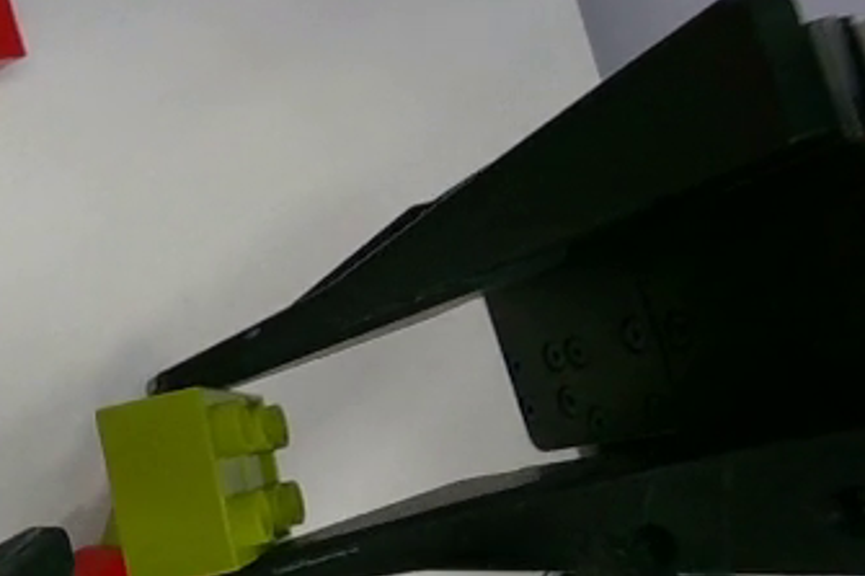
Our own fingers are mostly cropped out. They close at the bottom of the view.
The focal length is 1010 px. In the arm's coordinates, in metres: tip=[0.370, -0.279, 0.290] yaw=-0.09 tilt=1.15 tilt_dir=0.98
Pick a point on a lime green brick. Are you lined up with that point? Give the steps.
Lime green brick: at (200, 499)
Where the gripper would land, going straight down: (212, 545)
Gap right in the image: about -0.001 m
Gap up in the image: about 0.008 m
Image right, in the arm's axes = (cos(yaw), sin(yaw)) = (cos(-0.09), sin(-0.09)) = (0.996, -0.090)
Image up, in the arm's axes = (-sin(yaw), cos(yaw)) = (0.090, 0.996)
Move = gap right * image right + gap up * image up = -0.001 * (0.996, -0.090) + 0.008 * (0.090, 0.996) = (0.000, 0.008) m
New position = tip + move = (0.370, -0.279) + (0.000, 0.008) = (0.370, -0.271) m
Distance to move = sqrt(0.000^2 + 0.008^2) = 0.008 m
Lined up (within 0.02 m)? 0.008 < 0.02, so yes
